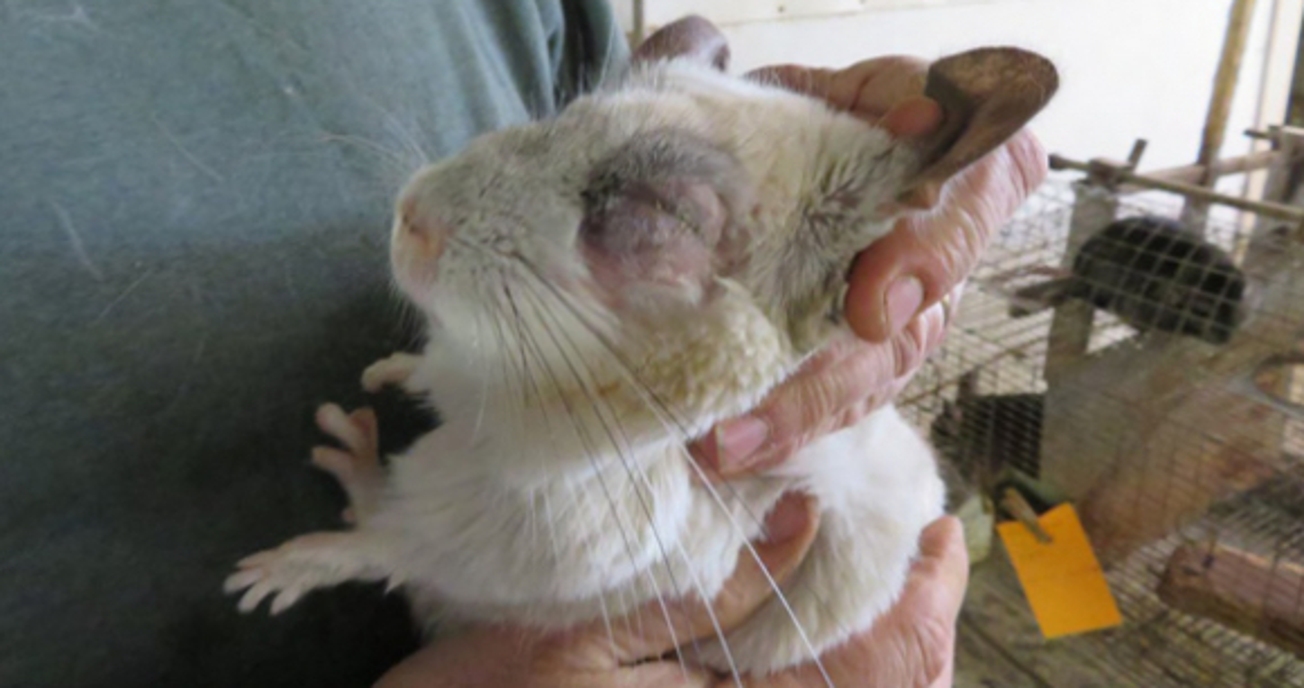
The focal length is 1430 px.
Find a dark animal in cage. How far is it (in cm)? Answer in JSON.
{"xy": [1152, 279], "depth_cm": 108.5}
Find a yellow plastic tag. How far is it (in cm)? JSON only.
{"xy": [1060, 574], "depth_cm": 104.0}
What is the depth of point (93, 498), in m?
0.518
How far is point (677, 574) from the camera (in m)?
0.581
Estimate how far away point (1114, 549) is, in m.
1.105
